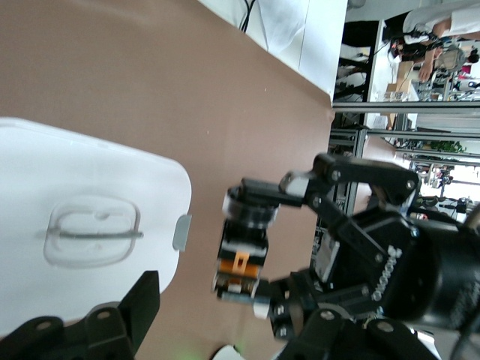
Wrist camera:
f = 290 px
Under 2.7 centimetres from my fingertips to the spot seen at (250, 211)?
no
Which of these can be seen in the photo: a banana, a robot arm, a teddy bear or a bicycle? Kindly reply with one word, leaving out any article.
Robot
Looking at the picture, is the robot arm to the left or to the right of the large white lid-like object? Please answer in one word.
Right
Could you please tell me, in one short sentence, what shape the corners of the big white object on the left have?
The corners are rounded.
